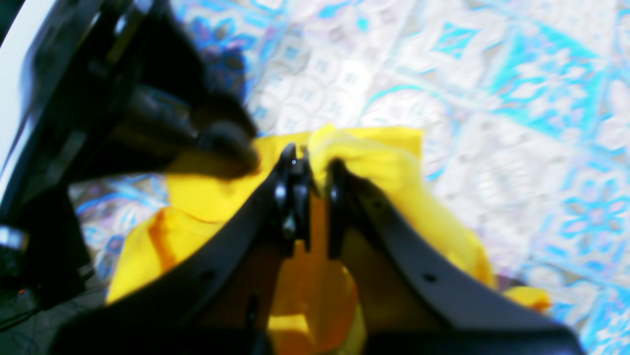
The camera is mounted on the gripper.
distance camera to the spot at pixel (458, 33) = 22.4 centimeters
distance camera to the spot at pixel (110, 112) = 11.3 centimeters
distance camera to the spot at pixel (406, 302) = 5.5 centimeters
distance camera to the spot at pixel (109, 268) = 22.9 centimeters
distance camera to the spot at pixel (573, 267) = 22.2 centimeters
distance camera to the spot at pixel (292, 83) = 22.8 centimeters
